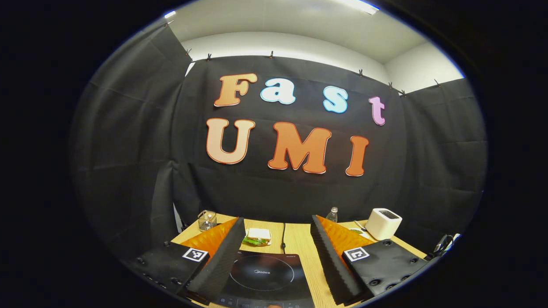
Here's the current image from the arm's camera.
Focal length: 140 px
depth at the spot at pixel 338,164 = 769mm
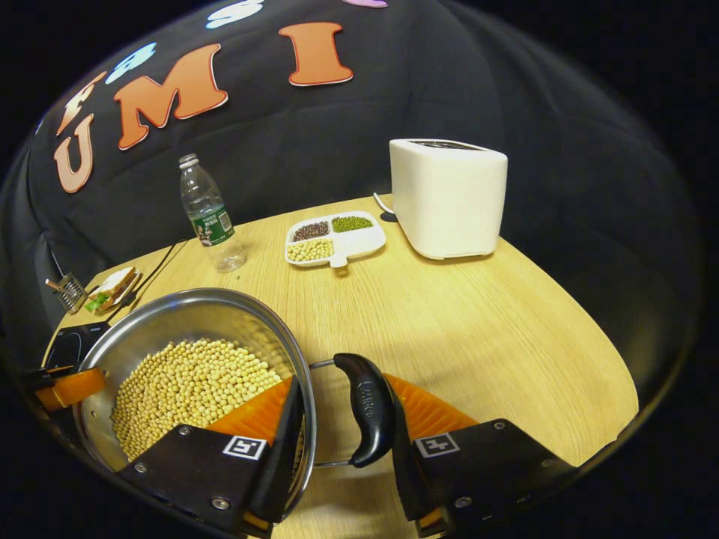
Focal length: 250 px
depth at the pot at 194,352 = 187mm
